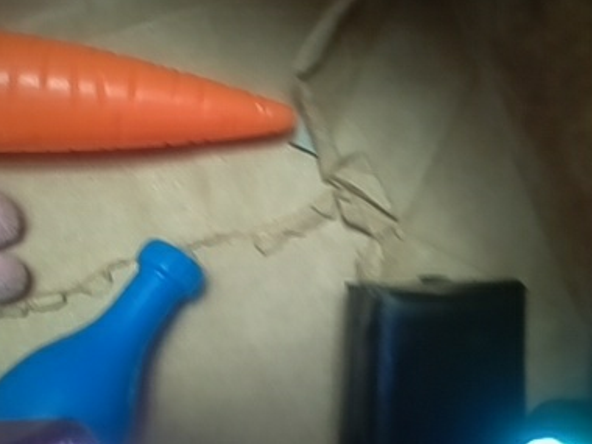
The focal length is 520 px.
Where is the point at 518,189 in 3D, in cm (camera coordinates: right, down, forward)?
(6.3, -1.0, 14.7)

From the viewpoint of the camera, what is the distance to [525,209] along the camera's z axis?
14.6 cm

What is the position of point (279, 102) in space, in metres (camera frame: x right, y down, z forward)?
(-0.004, -0.032, 0.142)

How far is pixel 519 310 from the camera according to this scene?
119mm

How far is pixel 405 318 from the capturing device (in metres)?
0.111

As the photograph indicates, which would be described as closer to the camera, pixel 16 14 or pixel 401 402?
pixel 401 402

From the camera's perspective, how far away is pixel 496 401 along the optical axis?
0.372ft

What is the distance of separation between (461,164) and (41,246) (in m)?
0.116

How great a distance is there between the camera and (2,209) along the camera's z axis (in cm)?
12.4

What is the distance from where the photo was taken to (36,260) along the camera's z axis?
131 mm

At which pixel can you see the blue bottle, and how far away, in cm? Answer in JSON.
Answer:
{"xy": [75, 365], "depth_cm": 10.7}

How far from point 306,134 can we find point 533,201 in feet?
0.221

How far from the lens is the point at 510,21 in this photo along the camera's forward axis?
14.1 cm

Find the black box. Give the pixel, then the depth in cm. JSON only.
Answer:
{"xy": [430, 379], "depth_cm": 11.0}

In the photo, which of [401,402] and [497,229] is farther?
[497,229]

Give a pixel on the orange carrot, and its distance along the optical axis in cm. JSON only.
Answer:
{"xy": [75, 91], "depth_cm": 11.9}

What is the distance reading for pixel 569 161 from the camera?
142 mm

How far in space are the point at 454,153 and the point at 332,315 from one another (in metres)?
0.057
